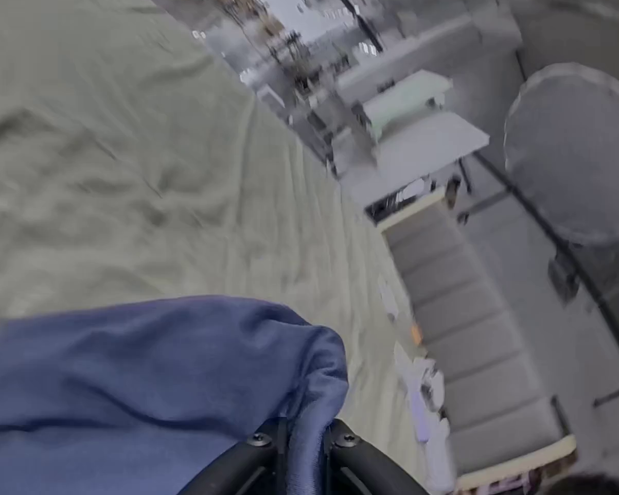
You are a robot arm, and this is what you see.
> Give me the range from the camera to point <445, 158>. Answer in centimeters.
274.4
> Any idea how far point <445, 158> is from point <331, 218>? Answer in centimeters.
251.6
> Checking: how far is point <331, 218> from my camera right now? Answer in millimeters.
793
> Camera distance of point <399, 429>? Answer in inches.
18.8
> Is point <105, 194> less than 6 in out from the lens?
no
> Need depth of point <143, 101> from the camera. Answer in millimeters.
341
